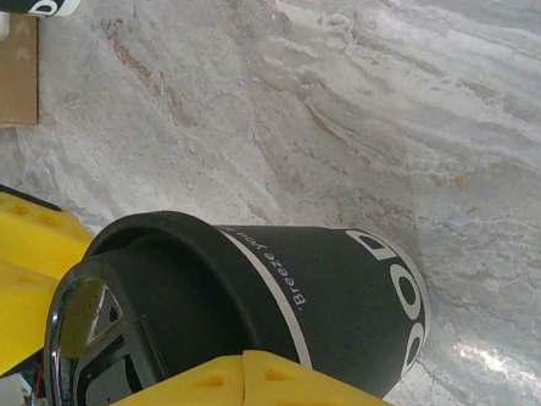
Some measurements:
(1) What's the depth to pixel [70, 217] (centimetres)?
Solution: 19.1
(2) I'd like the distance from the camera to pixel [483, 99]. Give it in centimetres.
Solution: 17.1
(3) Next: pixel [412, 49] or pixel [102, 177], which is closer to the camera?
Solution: pixel [412, 49]
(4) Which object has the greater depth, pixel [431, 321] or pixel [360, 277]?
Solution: pixel [431, 321]
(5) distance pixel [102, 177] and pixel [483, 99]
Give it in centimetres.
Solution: 25.4
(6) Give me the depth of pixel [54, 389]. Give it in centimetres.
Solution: 12.9
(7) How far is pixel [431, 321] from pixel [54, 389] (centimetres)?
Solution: 13.6
